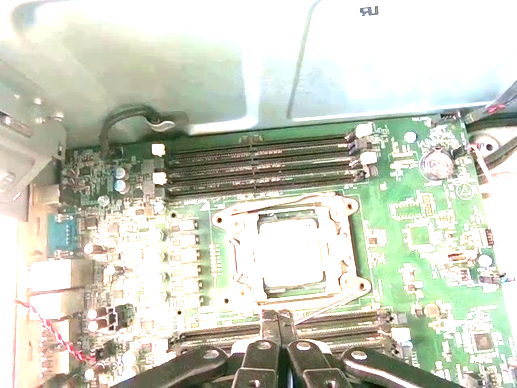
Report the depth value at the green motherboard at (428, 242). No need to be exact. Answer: 0.22m
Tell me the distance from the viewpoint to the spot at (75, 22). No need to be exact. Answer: 0.12m
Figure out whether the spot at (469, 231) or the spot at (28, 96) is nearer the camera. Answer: The spot at (28, 96)
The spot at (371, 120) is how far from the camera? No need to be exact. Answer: 0.24m
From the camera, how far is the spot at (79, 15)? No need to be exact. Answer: 0.12m
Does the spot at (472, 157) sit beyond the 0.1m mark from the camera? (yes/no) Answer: Yes
